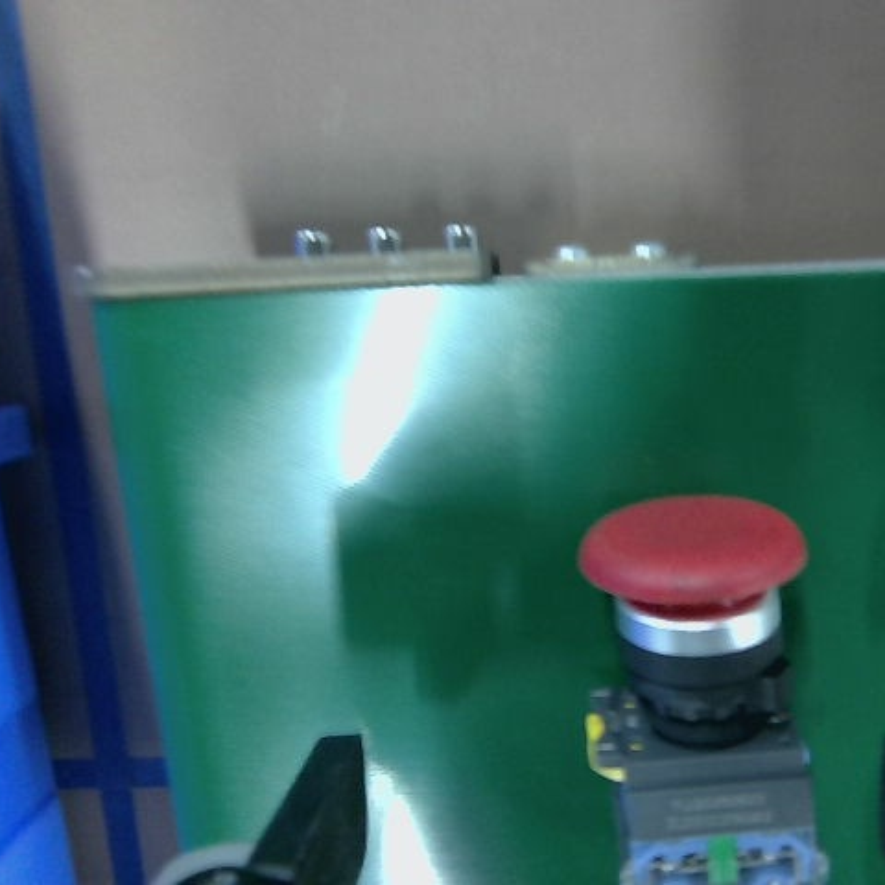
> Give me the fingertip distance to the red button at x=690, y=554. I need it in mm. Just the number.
39
